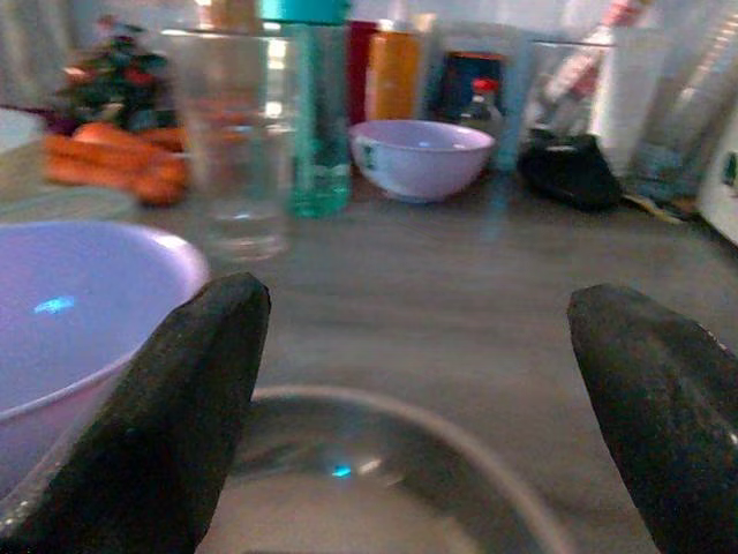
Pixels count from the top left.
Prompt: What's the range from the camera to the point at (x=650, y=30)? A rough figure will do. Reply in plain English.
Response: 41 centimetres or so.

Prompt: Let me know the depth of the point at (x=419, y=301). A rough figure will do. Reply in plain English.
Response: Estimated at 25 centimetres.

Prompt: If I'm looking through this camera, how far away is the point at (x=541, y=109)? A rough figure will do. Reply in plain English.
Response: Somewhere near 47 centimetres.

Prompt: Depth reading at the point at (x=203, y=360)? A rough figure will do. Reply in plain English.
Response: Roughly 7 centimetres from the viewpoint.

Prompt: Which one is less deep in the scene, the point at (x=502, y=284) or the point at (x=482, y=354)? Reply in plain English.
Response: The nearer one is the point at (x=482, y=354).

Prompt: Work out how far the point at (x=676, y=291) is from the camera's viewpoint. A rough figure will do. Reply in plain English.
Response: About 28 centimetres.

